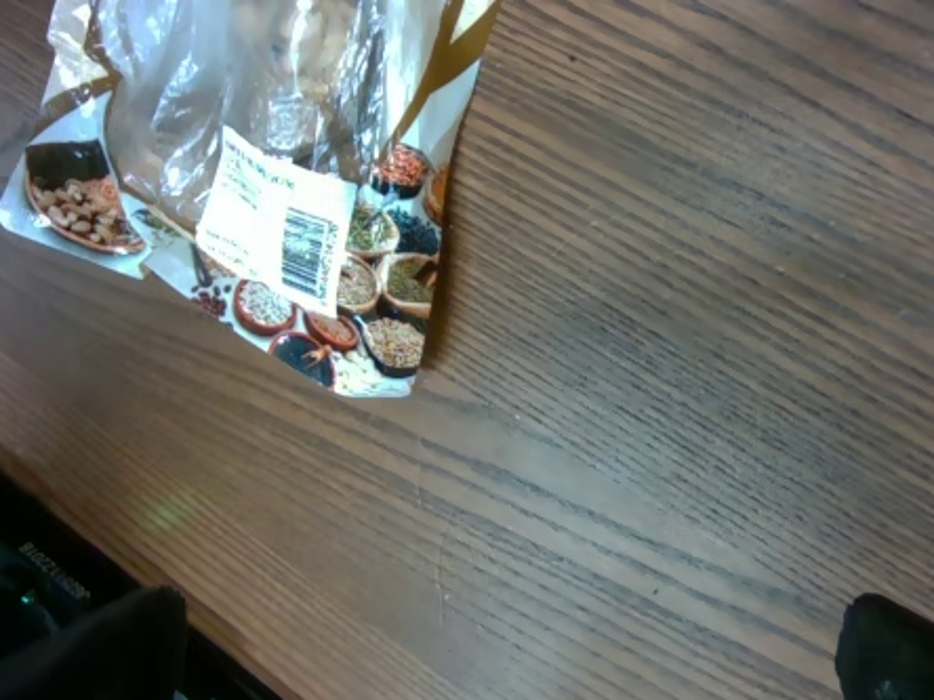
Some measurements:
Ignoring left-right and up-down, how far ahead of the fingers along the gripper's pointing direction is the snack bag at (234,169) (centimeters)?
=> 12.3
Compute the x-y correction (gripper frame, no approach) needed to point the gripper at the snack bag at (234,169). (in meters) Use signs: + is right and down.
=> -0.079, -0.045
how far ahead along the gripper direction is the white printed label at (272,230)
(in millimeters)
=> 115
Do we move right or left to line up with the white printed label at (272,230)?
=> left
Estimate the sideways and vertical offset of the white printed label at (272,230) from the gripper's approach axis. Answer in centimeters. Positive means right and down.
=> -6.8, -3.0
